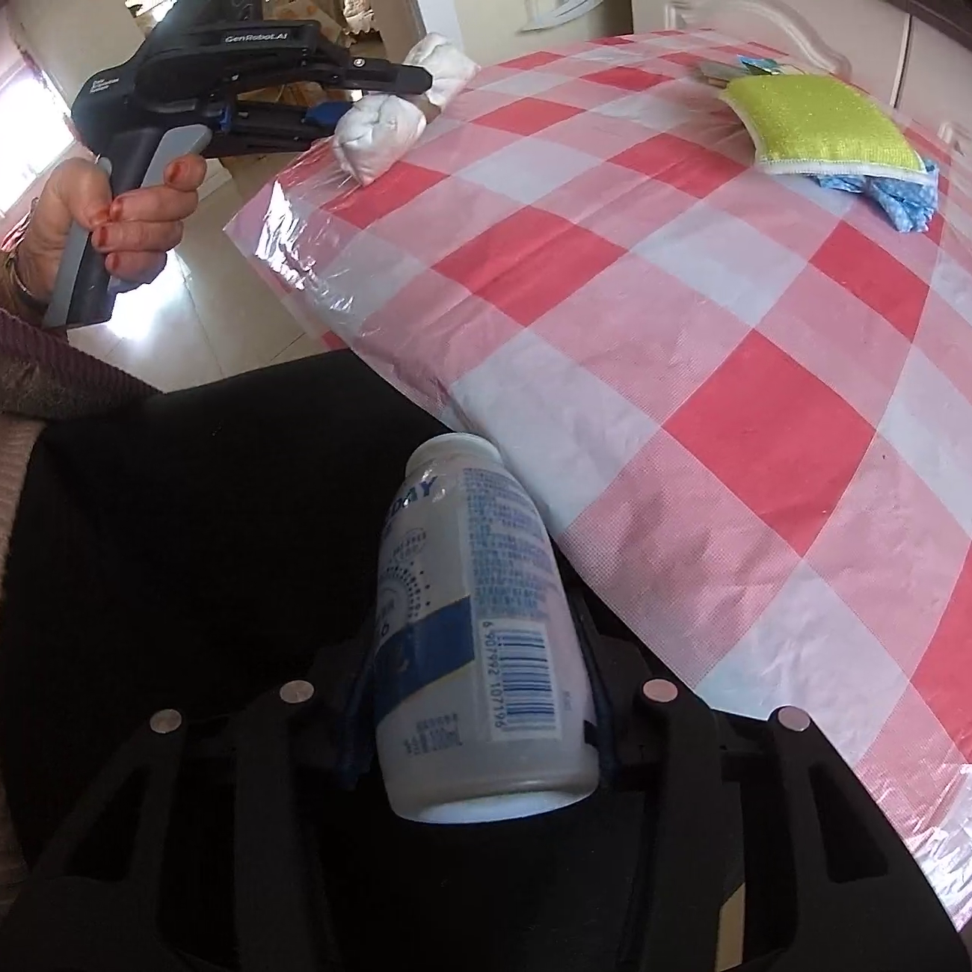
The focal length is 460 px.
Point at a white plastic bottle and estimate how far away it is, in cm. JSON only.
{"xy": [484, 703], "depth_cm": 7.8}
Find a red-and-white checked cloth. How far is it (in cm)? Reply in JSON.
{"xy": [799, 430], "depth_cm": 11.7}
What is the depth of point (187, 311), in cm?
121.1
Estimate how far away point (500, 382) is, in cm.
14.4
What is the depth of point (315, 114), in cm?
18.0
